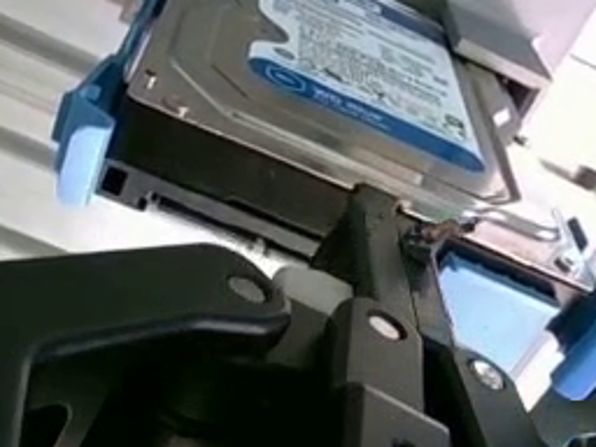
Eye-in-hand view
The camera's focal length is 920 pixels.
Q1. At what distance from the camera does the surface at (285, 396) appear in inches? Round it. Number only.
A1. 4

Q2. At what distance from the camera does the surface at (224, 50) appear in inches? Round it. Number only.
A2. 8

Q3. At what distance from the camera does the surface at (287, 359) appear in inches? Round it. Number only.
A3. 4

Q4. At what distance from the camera does the surface at (47, 215) appear in inches? Round it. Number only.
A4. 14

Q5. At what distance from the camera does the surface at (229, 292) appear in inches? Round it. Number only.
A5. 4

Q6. At what distance from the camera does the surface at (38, 180) appear in inches? Round it. Number only.
A6. 14

Q7. Distance of the surface at (229, 292) relative to the surface at (38, 180) in inches? Round it. Number only.
A7. 10

Q8. For this image, is the surface at (168, 77) less than 3 inches away from the camera? True or false?
A8. False.

